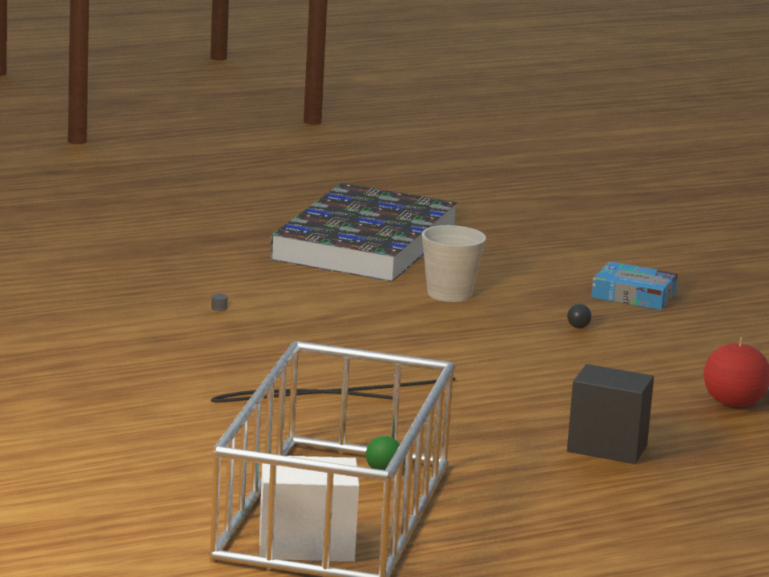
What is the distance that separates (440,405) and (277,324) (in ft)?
1.643

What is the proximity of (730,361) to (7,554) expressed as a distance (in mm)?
890

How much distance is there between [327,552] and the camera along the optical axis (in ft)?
8.181

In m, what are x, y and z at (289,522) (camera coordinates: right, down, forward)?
(-0.093, 0.229, 2.525)

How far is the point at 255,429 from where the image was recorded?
263.4 centimetres

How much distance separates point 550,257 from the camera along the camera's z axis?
3.432m

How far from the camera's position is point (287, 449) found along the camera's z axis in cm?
276.9

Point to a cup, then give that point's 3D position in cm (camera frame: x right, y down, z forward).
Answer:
[452, 261], at (8.5, -3.4, 322.4)

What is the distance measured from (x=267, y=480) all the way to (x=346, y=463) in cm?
9.1

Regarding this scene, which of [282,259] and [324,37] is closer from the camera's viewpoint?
[282,259]

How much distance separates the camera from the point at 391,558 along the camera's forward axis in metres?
2.527

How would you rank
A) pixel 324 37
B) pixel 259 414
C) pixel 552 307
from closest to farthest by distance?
pixel 259 414, pixel 552 307, pixel 324 37

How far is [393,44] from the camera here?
14.531ft

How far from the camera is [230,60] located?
4273 millimetres

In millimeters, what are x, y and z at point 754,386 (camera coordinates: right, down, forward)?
(421, 112, 2941)

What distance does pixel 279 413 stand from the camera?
2.733m

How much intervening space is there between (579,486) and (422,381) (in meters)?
0.310

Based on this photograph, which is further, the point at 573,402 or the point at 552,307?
the point at 552,307
